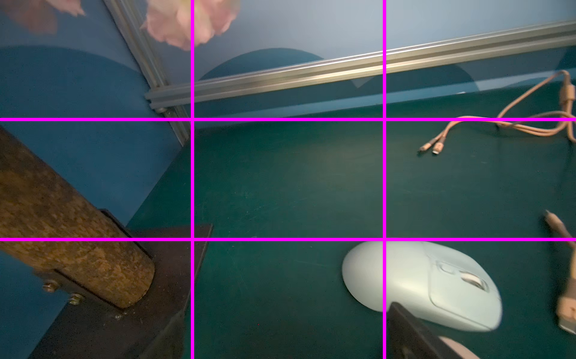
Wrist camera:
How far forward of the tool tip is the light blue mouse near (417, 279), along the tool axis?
4.5 centimeters.
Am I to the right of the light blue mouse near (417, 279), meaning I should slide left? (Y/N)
N.
